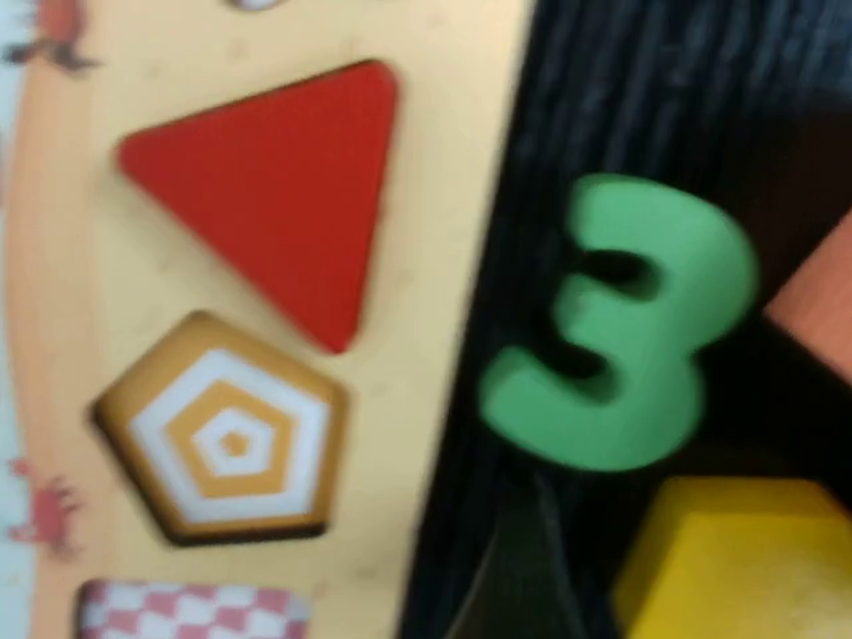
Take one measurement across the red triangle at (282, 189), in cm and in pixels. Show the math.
Actual span ≈ 2.9 cm
Endpoints: (223, 257), (388, 69)
Span in the image = √((388 - 223)² + (257 - 69)²) = 250 px
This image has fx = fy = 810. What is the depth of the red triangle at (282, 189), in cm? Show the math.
Distance from the camera = focal length · actual span / span in the image = 810 · 2.9 / 250 = 9.4 cm
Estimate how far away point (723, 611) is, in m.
0.11
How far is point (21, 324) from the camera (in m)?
0.10
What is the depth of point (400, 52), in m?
0.09
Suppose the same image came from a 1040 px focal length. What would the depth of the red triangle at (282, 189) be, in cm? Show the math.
Distance from the camera = focal length · actual span / span in the image = 1040 · 2.9 / 250 = 12.1 cm
